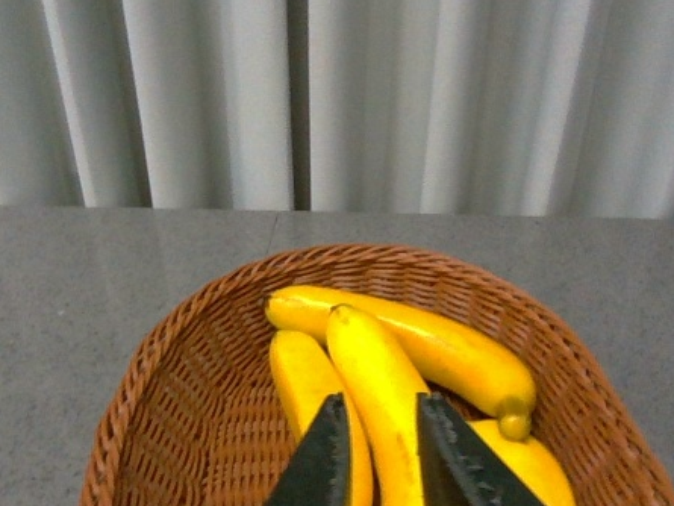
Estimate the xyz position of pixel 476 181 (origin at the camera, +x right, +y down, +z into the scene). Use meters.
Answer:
(0.148, -0.077, 0.654)

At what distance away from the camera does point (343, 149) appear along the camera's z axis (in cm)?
62.1

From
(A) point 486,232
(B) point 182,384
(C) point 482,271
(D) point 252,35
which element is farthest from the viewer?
(A) point 486,232

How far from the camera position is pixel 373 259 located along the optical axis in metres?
0.42

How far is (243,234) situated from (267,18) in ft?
0.66

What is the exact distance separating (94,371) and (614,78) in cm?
53.7

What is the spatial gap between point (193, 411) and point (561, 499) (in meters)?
0.20

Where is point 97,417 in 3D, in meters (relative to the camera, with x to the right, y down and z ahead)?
(-0.151, 0.104, 0.371)

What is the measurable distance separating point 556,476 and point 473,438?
22.7 cm

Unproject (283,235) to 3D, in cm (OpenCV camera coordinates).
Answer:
(-5.2, -1.7, 59.3)

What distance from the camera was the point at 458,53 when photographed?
56.4 centimetres

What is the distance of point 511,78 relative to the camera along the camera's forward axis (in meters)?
0.60

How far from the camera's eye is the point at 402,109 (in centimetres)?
61.7

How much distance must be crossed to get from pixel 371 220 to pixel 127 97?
0.28 metres

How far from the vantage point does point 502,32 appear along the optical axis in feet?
1.89

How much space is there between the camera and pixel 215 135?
634 millimetres

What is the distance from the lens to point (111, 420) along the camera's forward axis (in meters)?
0.29

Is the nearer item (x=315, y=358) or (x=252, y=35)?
(x=315, y=358)

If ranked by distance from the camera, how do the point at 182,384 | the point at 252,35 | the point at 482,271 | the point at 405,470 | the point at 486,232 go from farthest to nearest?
1. the point at 486,232
2. the point at 252,35
3. the point at 482,271
4. the point at 182,384
5. the point at 405,470

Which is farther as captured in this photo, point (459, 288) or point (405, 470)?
point (459, 288)

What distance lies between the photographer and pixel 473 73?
57.7cm

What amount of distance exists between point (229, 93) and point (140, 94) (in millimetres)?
87

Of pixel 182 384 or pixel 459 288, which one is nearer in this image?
pixel 182 384
